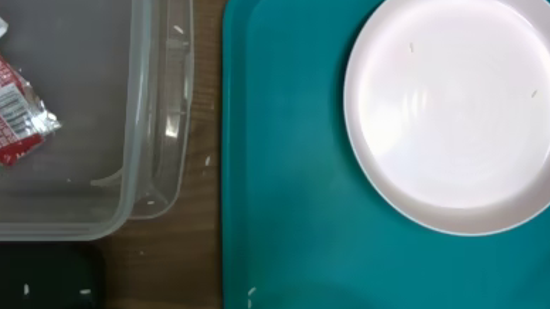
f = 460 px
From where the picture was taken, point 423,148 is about 32.2 centimeters away.
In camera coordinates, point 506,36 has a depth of 32.6 centimeters.
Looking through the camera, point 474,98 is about 32.5 centimeters away.
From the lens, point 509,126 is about 32.6 centimeters away.
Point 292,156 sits 32.2 centimeters from the camera.
